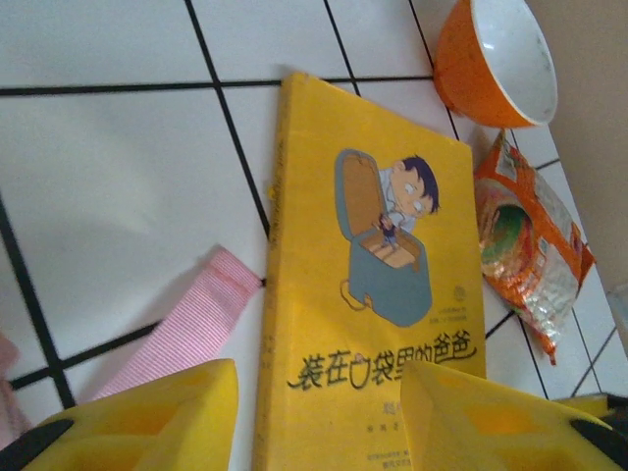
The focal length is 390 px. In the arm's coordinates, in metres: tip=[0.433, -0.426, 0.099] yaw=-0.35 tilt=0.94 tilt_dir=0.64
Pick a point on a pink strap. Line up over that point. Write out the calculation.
Pink strap: pixel (186, 329)
Going straight down, the gripper lands at: (191, 366)
Offset right in the image ≈ -0.004 m
Offset up in the image ≈ 0.016 m
Image right, in the arm's axes = (cos(yaw), sin(yaw)) = (cos(-0.35), sin(-0.35)) = (0.939, -0.343)
Image up, in the arm's axes = (-sin(yaw), cos(yaw)) = (0.343, 0.939)
Move = offset right × image right + offset up × image up = -0.004 × (0.939, -0.343) + 0.016 × (0.343, 0.939) = (0.002, 0.016) m
Goal = tip + move = (0.433, -0.426) + (0.002, 0.016) = (0.435, -0.410) m
Length of the move = √(0.002² + 0.016²) = 0.016 m
Lined up before moving (within 0.02 m)? 0.016 < 0.02, so yes
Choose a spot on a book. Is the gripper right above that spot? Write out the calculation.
Book: pixel (378, 294)
Going straight down, the gripper lands at: (191, 366)
Offset right in the image ≈ 0.091 m
Offset up in the image ≈ 0.035 m
Image right, in the arm's axes = (cos(yaw), sin(yaw)) = (cos(-0.35), sin(-0.35)) = (0.939, -0.343)
Image up, in the arm's axes = (-sin(yaw), cos(yaw)) = (0.343, 0.939)
Move = offset right × image right + offset up × image up = 0.091 × (0.939, -0.343) + 0.035 × (0.343, 0.939) = (0.097, 0.002) m
Goal = tip + move = (0.433, -0.426) + (0.097, 0.002) = (0.530, -0.424) m
Length of the move = √(0.097² + 0.002²) = 0.097 m
Lined up (within 0.02 m)? 0.097 ≥ 0.02, so no
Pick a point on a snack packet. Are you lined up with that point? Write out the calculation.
Snack packet: pixel (530, 245)
Going straight down, the gripper lands at: (191, 366)
Offset right in the image ≈ 0.231 m
Offset up in the image ≈ 0.081 m
Image right, in the arm's axes = (cos(yaw), sin(yaw)) = (cos(-0.35), sin(-0.35)) = (0.939, -0.343)
Image up, in the arm's axes = (-sin(yaw), cos(yaw)) = (0.343, 0.939)
Move = offset right × image right + offset up × image up = 0.231 × (0.939, -0.343) + 0.081 × (0.343, 0.939) = (0.245, -0.003) m
Goal = tip + move = (0.433, -0.426) + (0.245, -0.003) = (0.678, -0.429) m
Length of the move = √(0.245² + (-0.003)²) = 0.245 m
Lined up (within 0.02 m)? 0.245 ≥ 0.02, so no
